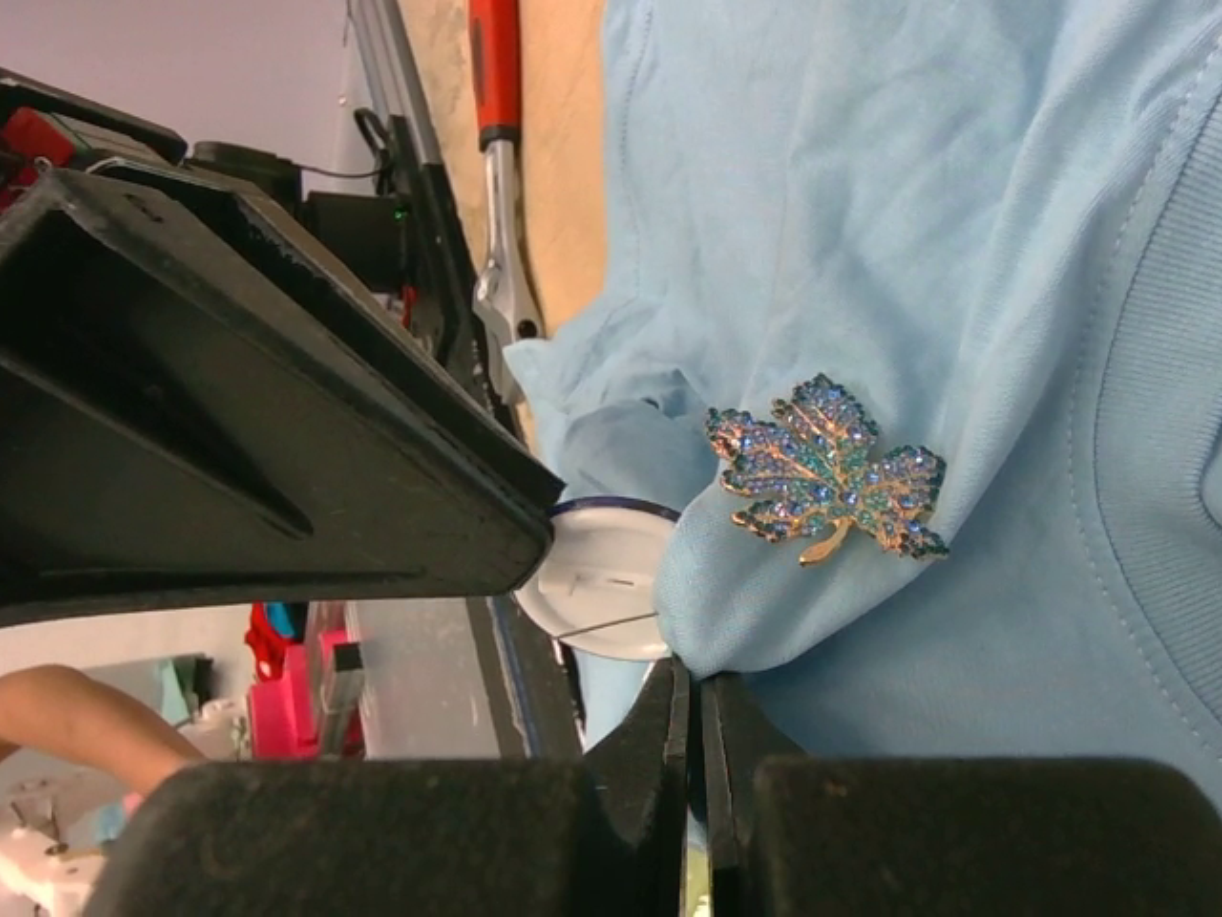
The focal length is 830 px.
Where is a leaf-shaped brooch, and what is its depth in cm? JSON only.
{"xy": [827, 488], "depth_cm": 13.7}
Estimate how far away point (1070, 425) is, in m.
0.14
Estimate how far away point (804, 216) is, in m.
0.17
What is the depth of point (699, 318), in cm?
25.6
